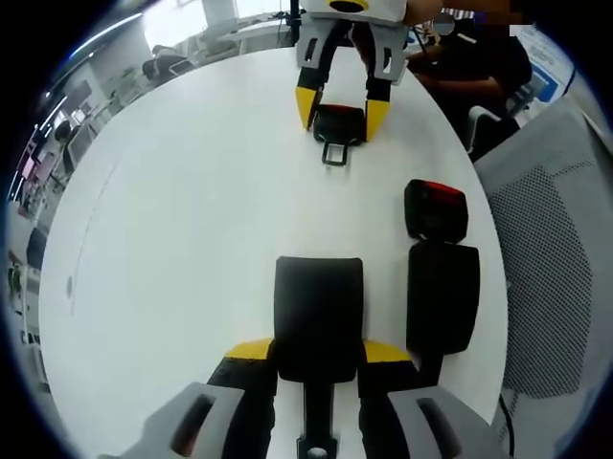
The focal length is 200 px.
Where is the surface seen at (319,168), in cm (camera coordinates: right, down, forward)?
(0.4, -6.5, 16.9)

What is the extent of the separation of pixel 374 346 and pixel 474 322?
0.246 ft

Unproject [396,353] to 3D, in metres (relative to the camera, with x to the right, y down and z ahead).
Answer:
(0.039, 0.052, 0.081)

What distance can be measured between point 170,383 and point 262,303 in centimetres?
11.3

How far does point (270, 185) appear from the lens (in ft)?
0.537

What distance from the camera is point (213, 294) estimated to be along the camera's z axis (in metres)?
0.132

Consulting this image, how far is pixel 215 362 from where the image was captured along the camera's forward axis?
11.5cm

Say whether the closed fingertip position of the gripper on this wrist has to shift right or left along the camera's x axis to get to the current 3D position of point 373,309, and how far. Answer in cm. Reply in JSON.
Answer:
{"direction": "right", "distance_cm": 3.6}

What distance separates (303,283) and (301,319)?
1.8 centimetres

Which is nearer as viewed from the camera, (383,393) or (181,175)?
(383,393)

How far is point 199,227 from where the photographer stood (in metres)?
0.151

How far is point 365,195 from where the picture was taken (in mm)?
159

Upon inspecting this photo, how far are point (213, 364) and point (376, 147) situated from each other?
23.6 centimetres

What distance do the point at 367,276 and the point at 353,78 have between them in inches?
12.06

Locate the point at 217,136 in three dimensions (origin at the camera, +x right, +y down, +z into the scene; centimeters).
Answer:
(-11.1, -12.3, 19.2)

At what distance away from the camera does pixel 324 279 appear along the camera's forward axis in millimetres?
102

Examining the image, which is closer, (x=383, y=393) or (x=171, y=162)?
(x=383, y=393)

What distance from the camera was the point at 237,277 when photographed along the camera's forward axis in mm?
137

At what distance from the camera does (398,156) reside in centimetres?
17.6

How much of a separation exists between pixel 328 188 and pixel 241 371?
0.141 m

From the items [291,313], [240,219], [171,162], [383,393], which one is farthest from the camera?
[171,162]

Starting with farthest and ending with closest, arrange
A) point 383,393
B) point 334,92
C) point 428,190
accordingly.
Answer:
point 334,92 > point 428,190 > point 383,393

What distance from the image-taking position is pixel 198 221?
0.502 ft

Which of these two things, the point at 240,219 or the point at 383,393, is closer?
the point at 383,393

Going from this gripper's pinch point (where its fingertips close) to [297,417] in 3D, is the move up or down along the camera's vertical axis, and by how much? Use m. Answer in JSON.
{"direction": "down", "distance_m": 0.061}

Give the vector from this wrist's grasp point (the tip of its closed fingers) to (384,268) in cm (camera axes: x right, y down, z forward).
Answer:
(4.6, -4.1, 2.3)

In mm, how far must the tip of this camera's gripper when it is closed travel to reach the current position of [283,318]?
34
